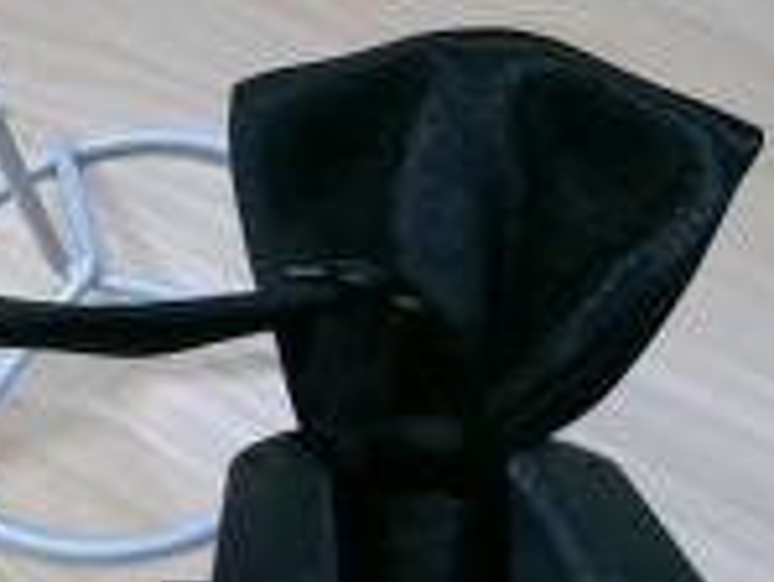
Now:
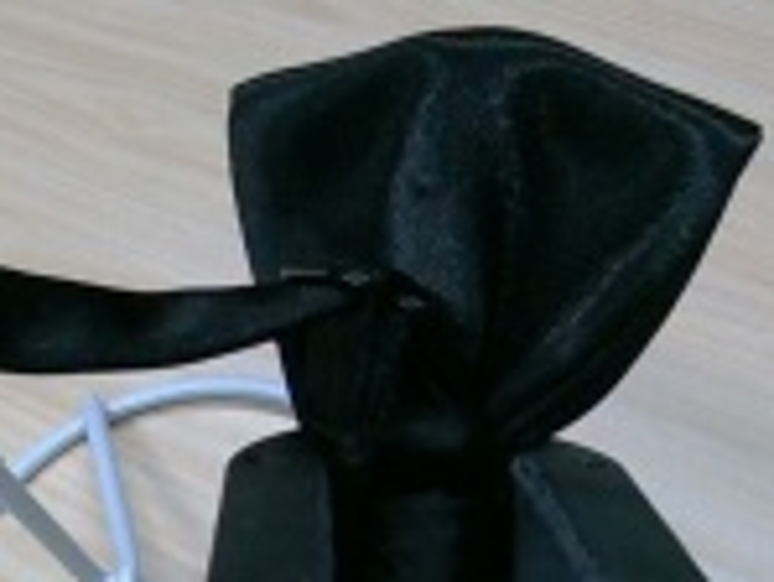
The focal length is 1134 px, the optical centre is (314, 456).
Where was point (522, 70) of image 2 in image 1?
on the gripper
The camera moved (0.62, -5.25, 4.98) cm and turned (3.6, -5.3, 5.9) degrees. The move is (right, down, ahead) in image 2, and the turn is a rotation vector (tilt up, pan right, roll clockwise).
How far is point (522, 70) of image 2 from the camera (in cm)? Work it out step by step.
Match in image 1: it moves with the camera, so can't triangulate
Estimated depth ≈ 9.3 cm
